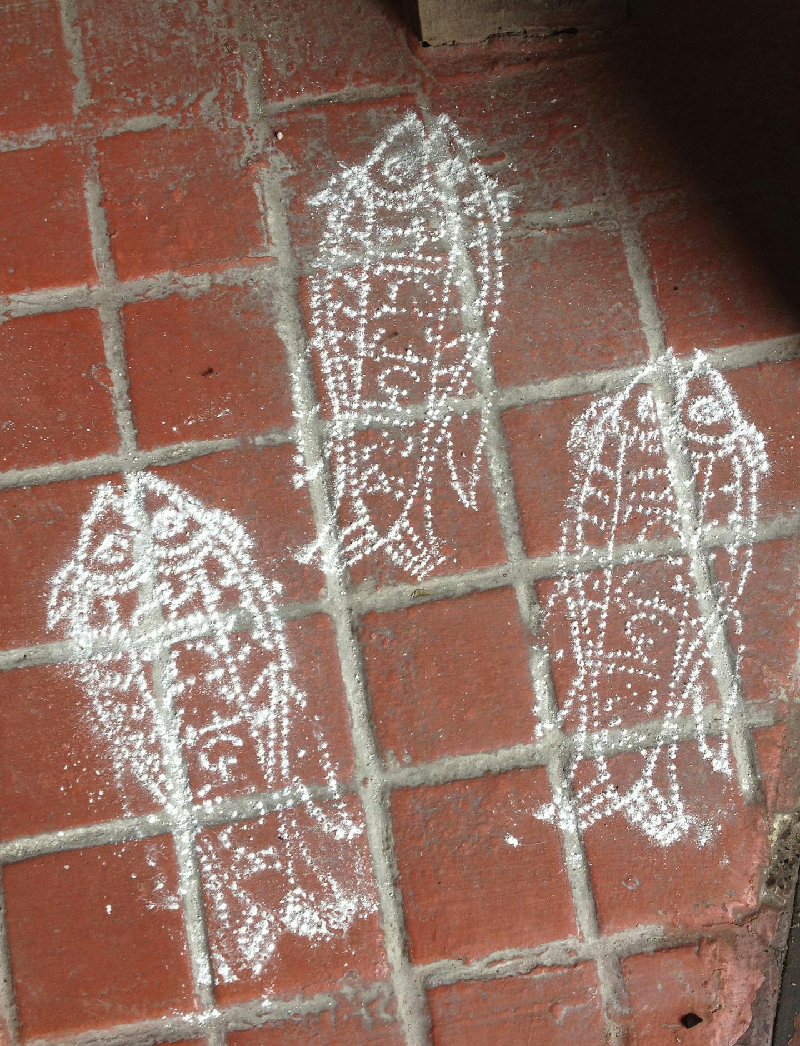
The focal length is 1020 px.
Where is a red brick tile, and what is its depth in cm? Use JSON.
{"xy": [271, 895], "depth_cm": 83.7}
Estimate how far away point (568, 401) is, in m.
0.864
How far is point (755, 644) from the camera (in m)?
0.864
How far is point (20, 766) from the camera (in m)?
0.839
